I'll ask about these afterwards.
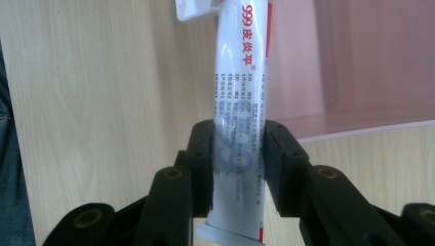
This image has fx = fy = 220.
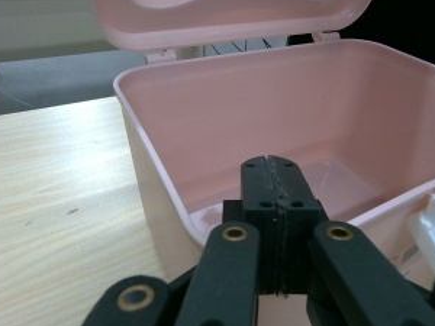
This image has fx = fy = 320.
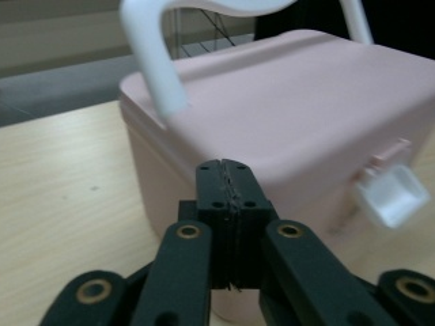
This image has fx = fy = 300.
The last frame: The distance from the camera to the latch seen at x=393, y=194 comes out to 0.20 meters.
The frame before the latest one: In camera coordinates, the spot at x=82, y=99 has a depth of 1.78 meters.
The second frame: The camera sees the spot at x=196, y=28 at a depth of 0.22 meters.
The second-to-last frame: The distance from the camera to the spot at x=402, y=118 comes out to 0.25 meters.
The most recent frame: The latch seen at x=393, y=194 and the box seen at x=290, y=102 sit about 0.09 meters from each other.
